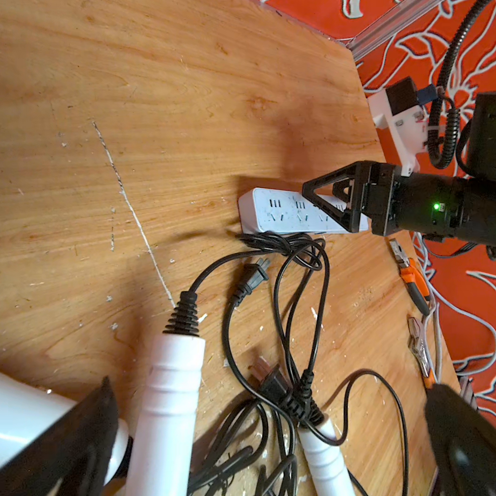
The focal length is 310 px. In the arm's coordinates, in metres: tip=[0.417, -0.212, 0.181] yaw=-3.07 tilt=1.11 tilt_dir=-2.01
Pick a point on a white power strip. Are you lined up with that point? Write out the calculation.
White power strip: pixel (275, 211)
Spot straight below the gripper: (96, 388)
Offset right in the image ≈ 0.134 m
Offset up in the image ≈ 0.153 m
Image right, in the arm's axes = (cos(yaw), sin(yaw)) = (cos(-3.07), sin(-3.07)) = (-0.997, -0.072)
Image up, in the arm's axes = (-sin(yaw), cos(yaw)) = (0.072, -0.997)
Move = offset right × image right + offset up × image up = 0.134 × (-0.997, -0.072) + 0.153 × (0.072, -0.997) = (-0.123, -0.162) m
New position = tip + move = (0.417, -0.212) + (-0.123, -0.162) = (0.294, -0.374) m
Length of the move = √((-0.123)² + (-0.162)²) = 0.203 m
Lined up (within 0.02 m)? 0.203 ≥ 0.02, so no
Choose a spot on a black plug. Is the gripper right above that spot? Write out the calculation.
Black plug: pixel (254, 276)
Spot straight below the gripper: (96, 388)
Offset right in the image ≈ 0.118 m
Offset up in the image ≈ 0.087 m
Image right, in the arm's axes = (cos(yaw), sin(yaw)) = (cos(-3.07), sin(-3.07)) = (-0.997, -0.072)
Image up, in the arm's axes = (-sin(yaw), cos(yaw)) = (0.072, -0.997)
Move = offset right × image right + offset up × image up = 0.118 × (-0.997, -0.072) + 0.087 × (0.072, -0.997) = (-0.111, -0.095) m
New position = tip + move = (0.417, -0.212) + (-0.111, -0.095) = (0.306, -0.307) m
Length of the move = √((-0.111)² + (-0.095)²) = 0.146 m
Lined up (within 0.02 m)? 0.146 ≥ 0.02, so no
